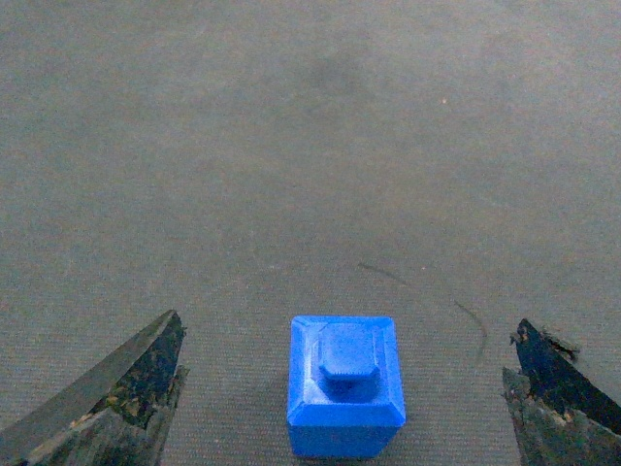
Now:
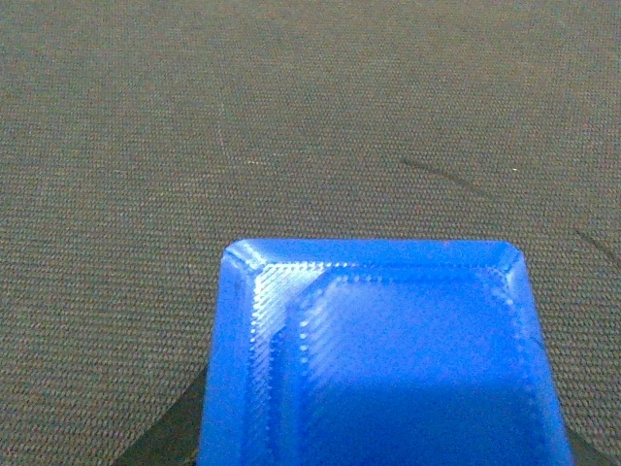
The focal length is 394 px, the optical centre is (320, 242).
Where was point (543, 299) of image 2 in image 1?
[433, 345]
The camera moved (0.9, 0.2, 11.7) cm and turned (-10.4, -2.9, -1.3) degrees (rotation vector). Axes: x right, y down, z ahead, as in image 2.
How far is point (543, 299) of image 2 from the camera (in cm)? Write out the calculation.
Match in image 1: (433, 345)
Lens distortion: small
Without the rotation = (433, 345) rotated by (10.4, 2.9, 1.3) degrees = (450, 275)
Disparity in x = 450 - 543 = -93 px
Pixels from centre = 450 - 320 = 130 px
Depth = (focal length * move right - pixels from centre * move ahead) / disparity = (394 * 0.9 - 130 * 11.7) / (-93) = (354.6 - 1521) / (-93) = -1166.4 / (-93) = 12.5 cm
